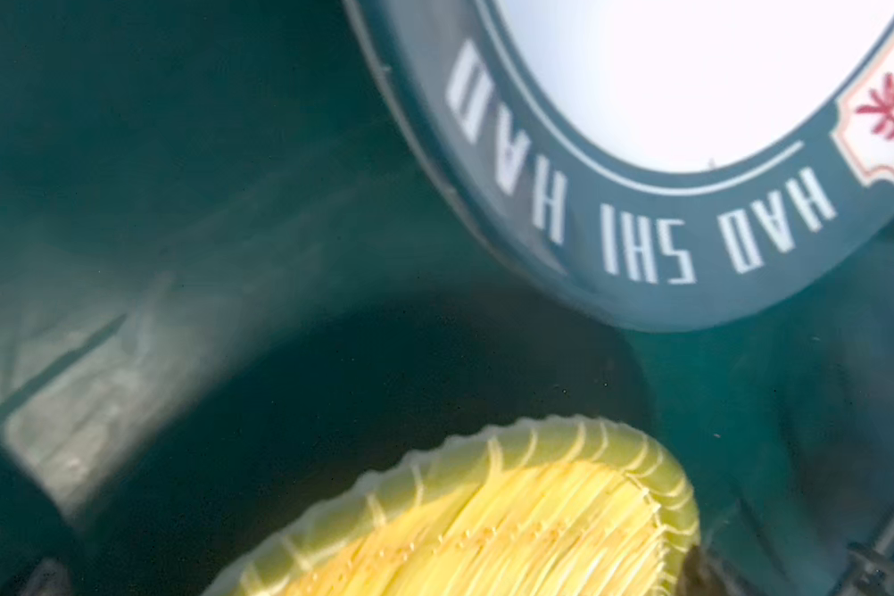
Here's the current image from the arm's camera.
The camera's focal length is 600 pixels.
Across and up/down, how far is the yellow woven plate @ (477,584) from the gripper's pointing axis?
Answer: 2.3 cm right, 3.2 cm down
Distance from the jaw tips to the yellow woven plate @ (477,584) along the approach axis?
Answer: approximately 2.3 cm
